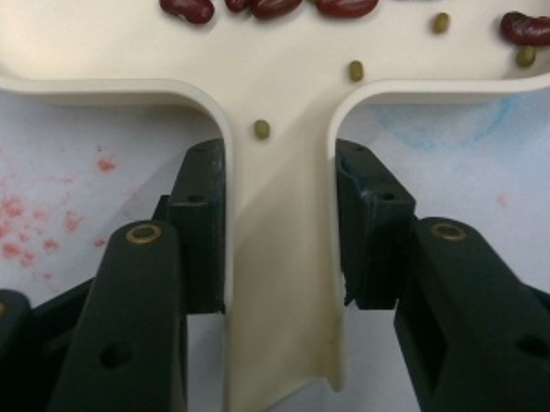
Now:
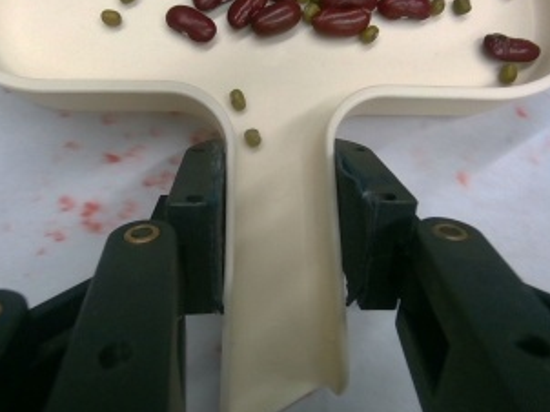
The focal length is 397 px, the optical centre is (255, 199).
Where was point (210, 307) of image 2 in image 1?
on the gripper
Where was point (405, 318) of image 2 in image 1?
on the gripper
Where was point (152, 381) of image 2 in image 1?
on the gripper
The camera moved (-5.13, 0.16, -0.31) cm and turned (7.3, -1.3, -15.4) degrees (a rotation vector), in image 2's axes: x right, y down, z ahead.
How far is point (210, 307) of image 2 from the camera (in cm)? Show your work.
In image 1: it moves with the camera, so can't triangulate
Depth by eye ≈ 7.3 cm
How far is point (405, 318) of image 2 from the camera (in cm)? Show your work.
In image 1: it moves with the camera, so can't triangulate
Depth by eye ≈ 6.7 cm
